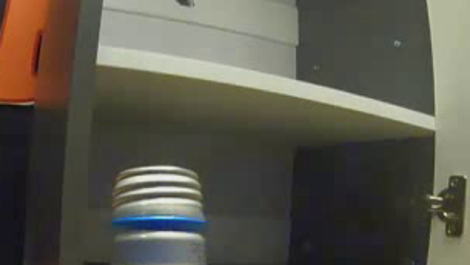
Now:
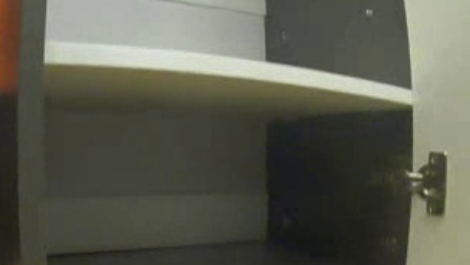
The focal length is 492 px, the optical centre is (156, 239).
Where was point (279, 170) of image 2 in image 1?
[303, 197]
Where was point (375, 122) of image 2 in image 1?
[399, 148]
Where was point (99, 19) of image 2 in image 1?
[139, 39]
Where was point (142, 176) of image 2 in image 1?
hidden
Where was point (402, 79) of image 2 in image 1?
[426, 106]
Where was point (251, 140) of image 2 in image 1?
[279, 166]
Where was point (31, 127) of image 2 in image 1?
[79, 122]
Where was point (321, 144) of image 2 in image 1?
[346, 168]
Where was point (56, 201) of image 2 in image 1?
[87, 209]
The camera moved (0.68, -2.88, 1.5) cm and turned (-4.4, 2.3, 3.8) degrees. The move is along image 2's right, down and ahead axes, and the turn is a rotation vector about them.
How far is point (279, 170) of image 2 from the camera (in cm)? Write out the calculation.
Same point in image 1: (303, 197)
Lens distortion: too large to triangulate
Depth by eye ≈ 62.9 cm
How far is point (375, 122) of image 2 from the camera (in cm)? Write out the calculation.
Same point in image 1: (399, 148)
Lens distortion: too large to triangulate
Depth by eye ≈ 46.2 cm
